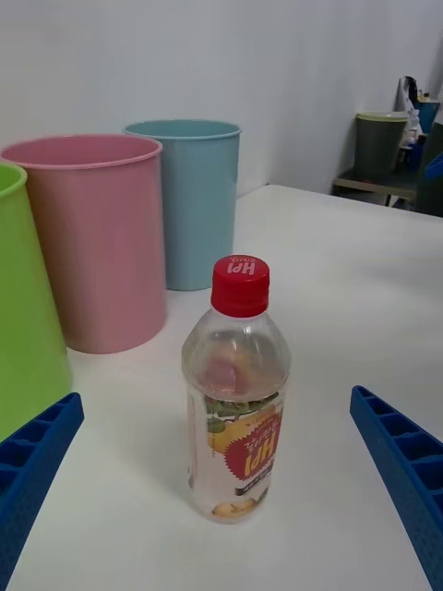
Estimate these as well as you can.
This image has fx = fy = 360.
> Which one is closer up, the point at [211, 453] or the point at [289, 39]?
the point at [211, 453]
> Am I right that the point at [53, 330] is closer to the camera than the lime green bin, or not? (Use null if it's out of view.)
no
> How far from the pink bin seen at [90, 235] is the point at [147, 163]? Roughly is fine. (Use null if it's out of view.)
4 inches
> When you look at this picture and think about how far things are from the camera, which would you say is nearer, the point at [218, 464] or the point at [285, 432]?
the point at [218, 464]
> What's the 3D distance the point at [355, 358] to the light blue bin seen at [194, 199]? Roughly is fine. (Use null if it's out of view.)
11 inches
